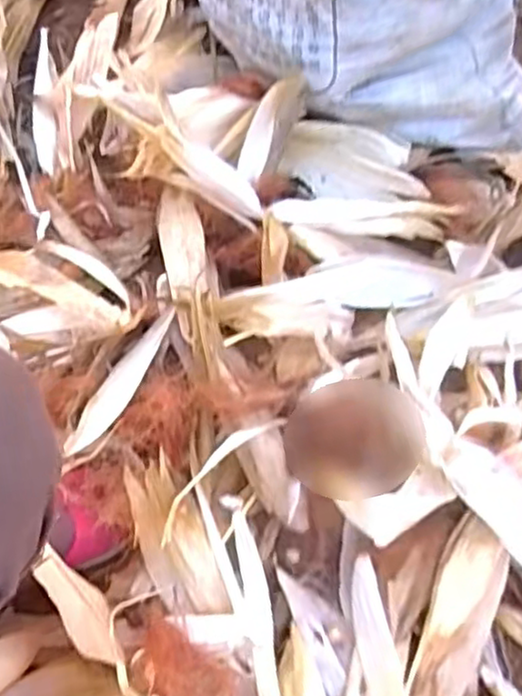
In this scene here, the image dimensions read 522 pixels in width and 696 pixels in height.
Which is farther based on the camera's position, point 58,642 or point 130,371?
point 130,371

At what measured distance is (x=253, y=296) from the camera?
74.8 cm

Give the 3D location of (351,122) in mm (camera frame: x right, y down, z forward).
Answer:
(113, -289, 886)

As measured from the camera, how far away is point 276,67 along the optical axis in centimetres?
82.3

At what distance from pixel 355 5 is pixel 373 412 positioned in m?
0.43

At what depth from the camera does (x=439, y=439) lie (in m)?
0.72

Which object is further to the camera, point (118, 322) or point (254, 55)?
point (254, 55)

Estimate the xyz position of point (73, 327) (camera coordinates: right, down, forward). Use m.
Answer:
(-0.205, -0.022, 0.737)

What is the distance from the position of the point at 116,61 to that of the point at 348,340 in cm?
45.3

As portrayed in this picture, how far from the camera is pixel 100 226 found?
0.83 m

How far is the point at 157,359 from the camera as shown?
747 mm

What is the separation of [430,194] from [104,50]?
0.45m

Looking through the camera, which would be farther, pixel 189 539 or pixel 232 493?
pixel 232 493

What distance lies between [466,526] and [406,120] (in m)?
0.49

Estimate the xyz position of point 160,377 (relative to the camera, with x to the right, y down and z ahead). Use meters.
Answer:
(-0.106, 0.029, 0.715)

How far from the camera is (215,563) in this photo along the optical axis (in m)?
0.68

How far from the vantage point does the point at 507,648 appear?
0.77m

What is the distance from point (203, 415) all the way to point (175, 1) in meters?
0.63

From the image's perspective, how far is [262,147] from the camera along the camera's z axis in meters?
0.83

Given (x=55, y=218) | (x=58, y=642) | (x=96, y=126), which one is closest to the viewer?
(x=58, y=642)

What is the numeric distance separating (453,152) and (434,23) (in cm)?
19.8

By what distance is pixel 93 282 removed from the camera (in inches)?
31.38

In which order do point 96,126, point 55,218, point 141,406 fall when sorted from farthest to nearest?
point 96,126 → point 55,218 → point 141,406
